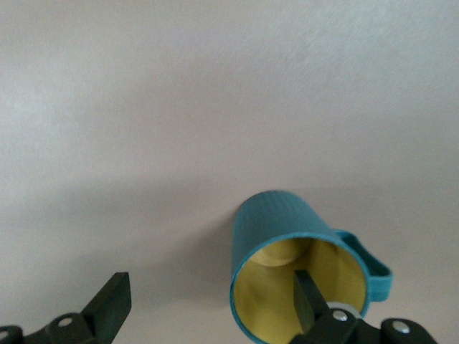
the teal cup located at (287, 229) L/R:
right
